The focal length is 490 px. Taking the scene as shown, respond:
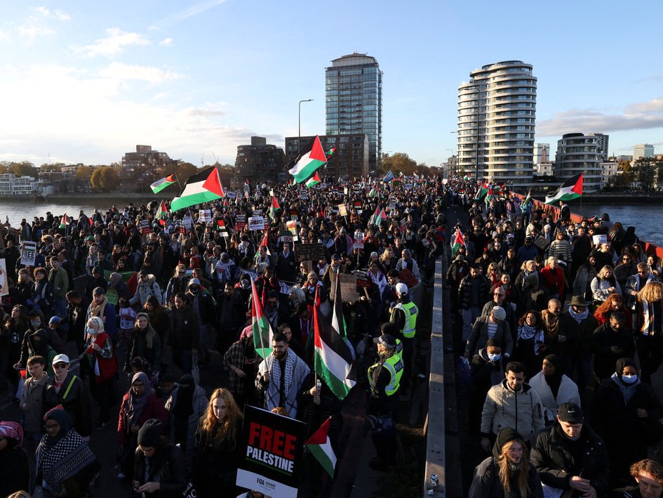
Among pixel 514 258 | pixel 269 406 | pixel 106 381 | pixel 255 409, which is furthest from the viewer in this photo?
pixel 514 258

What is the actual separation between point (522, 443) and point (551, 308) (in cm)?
382

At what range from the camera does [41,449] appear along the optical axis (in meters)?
4.26

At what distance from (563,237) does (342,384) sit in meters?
8.98

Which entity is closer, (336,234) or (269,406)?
(269,406)

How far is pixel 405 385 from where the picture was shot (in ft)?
25.9

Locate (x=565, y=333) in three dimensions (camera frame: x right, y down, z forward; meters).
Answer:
(3.16, 1.15, 7.06)

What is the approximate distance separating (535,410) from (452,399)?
3049 millimetres

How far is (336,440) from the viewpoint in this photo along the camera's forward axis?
584cm

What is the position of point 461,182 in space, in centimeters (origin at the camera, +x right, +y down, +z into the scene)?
(1846, -956, 7251)

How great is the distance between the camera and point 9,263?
552 inches

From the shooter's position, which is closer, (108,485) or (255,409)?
(255,409)

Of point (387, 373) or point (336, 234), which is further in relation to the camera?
point (336, 234)

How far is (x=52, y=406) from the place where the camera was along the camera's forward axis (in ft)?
17.1

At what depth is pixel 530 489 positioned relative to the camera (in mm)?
4038

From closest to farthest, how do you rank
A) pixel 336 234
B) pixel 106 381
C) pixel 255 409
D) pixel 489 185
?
pixel 255 409, pixel 106 381, pixel 336 234, pixel 489 185

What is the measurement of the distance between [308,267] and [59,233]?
11698 mm

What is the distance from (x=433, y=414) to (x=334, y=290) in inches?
105

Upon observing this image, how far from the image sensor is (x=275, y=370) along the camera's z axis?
556 centimetres

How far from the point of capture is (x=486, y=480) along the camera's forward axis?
3.96 m

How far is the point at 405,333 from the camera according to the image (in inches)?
305

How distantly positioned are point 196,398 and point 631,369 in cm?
451

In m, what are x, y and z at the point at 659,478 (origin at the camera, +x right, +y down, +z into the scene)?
(2.29, 1.61, 3.75)
